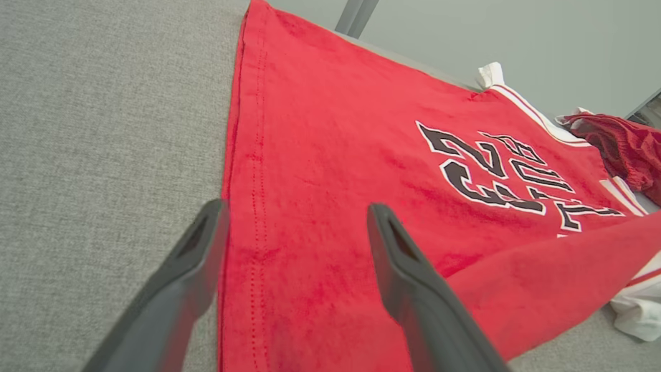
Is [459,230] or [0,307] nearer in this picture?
[0,307]

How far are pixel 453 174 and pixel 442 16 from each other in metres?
0.62

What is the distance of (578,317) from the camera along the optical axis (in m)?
0.20

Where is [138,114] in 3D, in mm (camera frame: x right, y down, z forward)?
(-99, -38, 171)

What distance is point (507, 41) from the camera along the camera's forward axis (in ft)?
2.72

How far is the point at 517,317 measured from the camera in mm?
194

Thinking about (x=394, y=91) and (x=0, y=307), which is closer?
(x=0, y=307)

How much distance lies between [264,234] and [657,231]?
0.25 metres

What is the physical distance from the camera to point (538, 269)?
0.650ft

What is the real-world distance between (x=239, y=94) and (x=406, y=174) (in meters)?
0.12

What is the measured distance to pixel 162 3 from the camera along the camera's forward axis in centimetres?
25.6

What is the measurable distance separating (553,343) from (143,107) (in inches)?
10.37

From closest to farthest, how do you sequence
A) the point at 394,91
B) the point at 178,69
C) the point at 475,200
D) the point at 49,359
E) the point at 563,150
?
1. the point at 49,359
2. the point at 178,69
3. the point at 475,200
4. the point at 394,91
5. the point at 563,150

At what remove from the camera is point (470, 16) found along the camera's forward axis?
29.91 inches

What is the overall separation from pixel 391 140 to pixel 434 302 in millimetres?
185

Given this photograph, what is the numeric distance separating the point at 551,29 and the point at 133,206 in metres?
0.97

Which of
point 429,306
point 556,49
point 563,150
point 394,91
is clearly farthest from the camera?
point 556,49

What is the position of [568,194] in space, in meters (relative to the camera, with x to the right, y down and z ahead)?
(0.196, 0.007, 0.313)

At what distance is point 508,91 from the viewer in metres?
0.40

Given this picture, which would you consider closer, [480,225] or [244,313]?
[244,313]

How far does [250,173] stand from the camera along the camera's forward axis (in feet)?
0.58

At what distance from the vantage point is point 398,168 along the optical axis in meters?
0.23

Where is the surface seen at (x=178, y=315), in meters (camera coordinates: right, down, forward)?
(-0.031, 0.026, 0.067)
